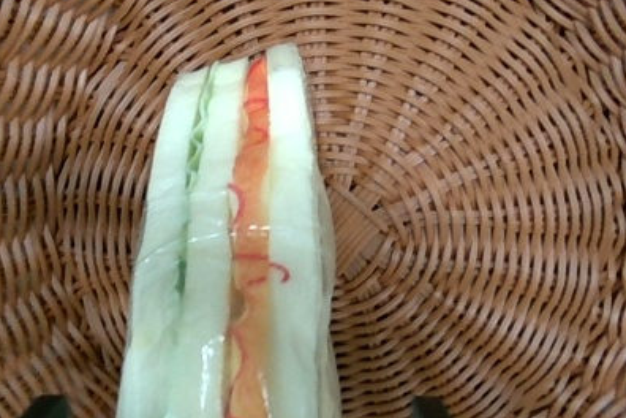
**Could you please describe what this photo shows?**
A sandwich on white bread, wrapped in clear plastic, stands against a brown woven wicker surface. Its cut side shows a thin green layer and an orange-red layer with red strands. Two dark shapes, probably the gripper's fingertips, peek in at the bottom edge.

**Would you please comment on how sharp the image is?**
The image is somewhat soft and low in resolution, though the main shapes are still clear.

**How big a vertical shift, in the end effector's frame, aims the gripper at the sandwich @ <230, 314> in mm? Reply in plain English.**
To line the gripper up with the sandwich @ <230, 314> in its own frame, it must move 28 mm up.

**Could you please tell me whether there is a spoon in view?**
No, there isn't.

